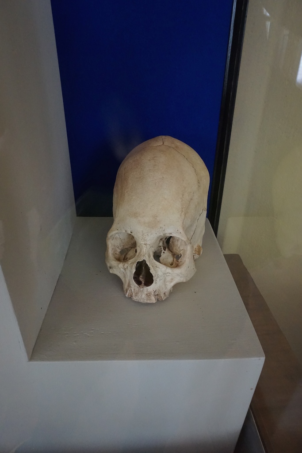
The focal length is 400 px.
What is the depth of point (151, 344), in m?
0.462
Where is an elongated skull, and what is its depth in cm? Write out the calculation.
Position in the image: (157, 218)
Opposite edges: (144, 301), (171, 136)
Size in pixels = √((171 - 144)² + (301 - 136)²) = 167 px
Real size ≈ 21.0 cm
Distance from the camera = focal length × real size / size in pixels = 400 × 21.0 / 167 = 50.3 cm
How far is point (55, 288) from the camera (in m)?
0.546
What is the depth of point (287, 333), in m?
0.554
